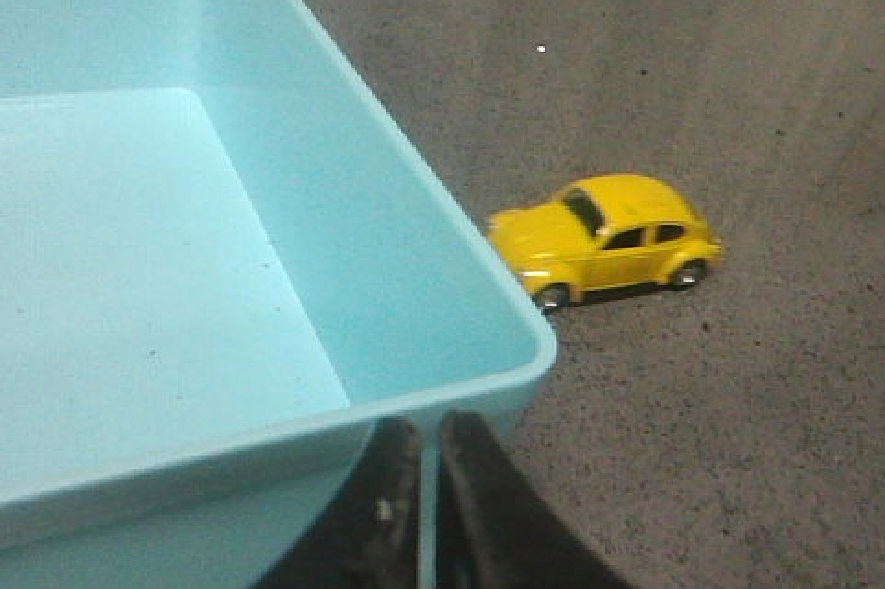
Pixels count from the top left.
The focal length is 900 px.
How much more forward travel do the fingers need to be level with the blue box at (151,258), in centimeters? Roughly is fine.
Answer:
22 cm
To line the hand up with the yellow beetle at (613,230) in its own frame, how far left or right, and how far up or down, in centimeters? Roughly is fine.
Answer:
Right 8 cm, down 4 cm
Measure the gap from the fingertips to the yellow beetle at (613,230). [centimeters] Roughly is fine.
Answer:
25 cm
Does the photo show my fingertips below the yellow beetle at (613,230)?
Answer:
Yes
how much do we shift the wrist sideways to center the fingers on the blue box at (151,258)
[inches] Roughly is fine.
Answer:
Left 4 in
